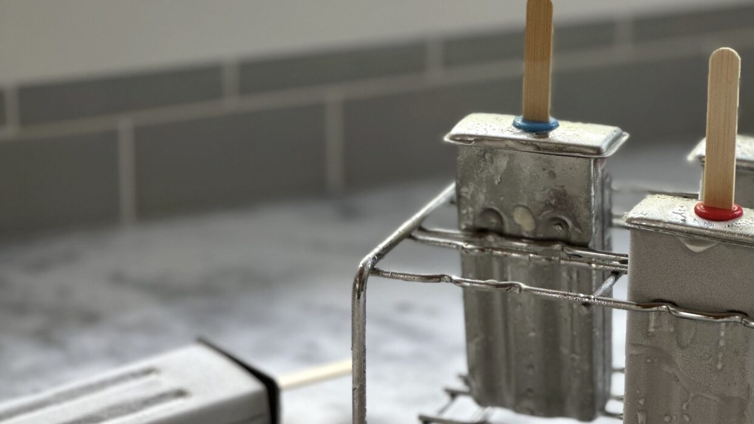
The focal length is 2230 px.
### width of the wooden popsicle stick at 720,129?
10 millimeters

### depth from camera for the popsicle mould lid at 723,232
791 millimeters.

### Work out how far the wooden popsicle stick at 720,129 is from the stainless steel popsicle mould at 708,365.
I'd say 86 millimeters.

